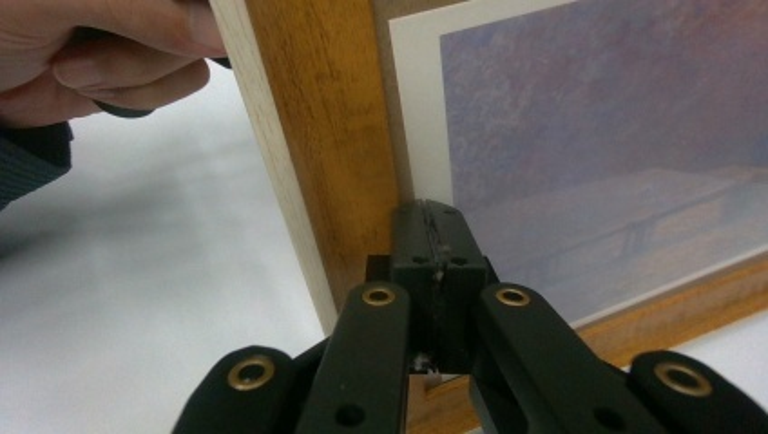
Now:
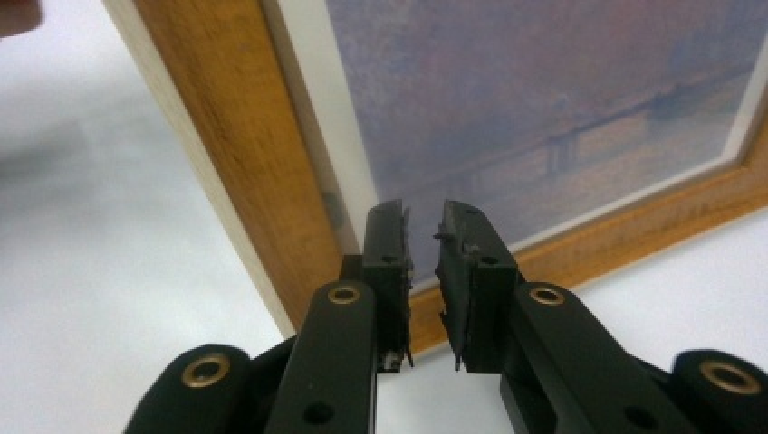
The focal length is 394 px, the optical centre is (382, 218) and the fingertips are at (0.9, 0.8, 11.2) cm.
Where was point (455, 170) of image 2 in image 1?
[536, 256]
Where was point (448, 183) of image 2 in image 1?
[527, 267]
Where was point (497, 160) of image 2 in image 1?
[576, 245]
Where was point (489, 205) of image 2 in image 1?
[561, 286]
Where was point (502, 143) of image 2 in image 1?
[585, 230]
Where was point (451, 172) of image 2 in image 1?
[532, 257]
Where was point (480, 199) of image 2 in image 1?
[554, 281]
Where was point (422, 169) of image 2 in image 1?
[507, 255]
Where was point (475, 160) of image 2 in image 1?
[556, 245]
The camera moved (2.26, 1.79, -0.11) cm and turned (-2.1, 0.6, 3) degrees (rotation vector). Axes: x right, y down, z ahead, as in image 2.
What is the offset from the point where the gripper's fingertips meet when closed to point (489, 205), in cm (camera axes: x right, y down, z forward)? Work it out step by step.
Same point in image 1: (561, 286)
Lens distortion: small
Without the rotation = (561, 286) rotated by (2.1, -0.6, -3) degrees = (558, 262)
Disparity in x = 558 - 489 = 69 px
Pixels from centre = 558 - 382 = 176 px
Depth = (focal length × move right - pixels from centre × move ahead) / disparity = (394 × 2.26 - 176 × (-0.11)) / 69 = (890.44 - (-19.36)) / 69 = 909.8 / 69 = 13.2 cm
Right of the camera = (x - centre x) × depth / focal length = (489 - 382) × 13.2 / 394 = 3.6 cm
Down from the camera = (y - centre y) × depth / focal length = (205 - 218) × 13.2 / 394 = -0.4 cm
Offset = (right, down, depth) - fingertips = (3.6, -0.4, 13.2) - (0.9, 0.8, 11.2) = (2.7, -1.2, 2.0) cm
Between the fingers? no
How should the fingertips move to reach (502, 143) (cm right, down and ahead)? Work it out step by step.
Same point in image 1: (585, 230)
Lens distortion: small
Without the rotation = (585, 230) rotated by (2.1, -0.6, -3) degrees = (580, 205)
Disparity in x = 580 - 502 = 78 px
Pixels from centre = 580 - 382 = 198 px
Depth = (focal length × move right - pixels from centre × move ahead) / disparity = (394 × 2.26 - 198 × (-0.11)) / 78 = (890.44 - (-21.78)) / 78 = 912.22 / 78 = 11.7 cm
Right of the camera = (x - centre x) × depth / focal length = (502 - 382) × 11.7 / 394 = 3.6 cm
Down from the camera = (y - centre y) × depth / focal length = (143 - 218) × 11.7 / 394 = -2.2 cm
Offset = (right, down, depth) - fingertips = (3.6, -2.2, 11.7) - (0.9, 0.8, 11.2) = (2.7, -3.0, 0.5) cm
Between the fingers? no
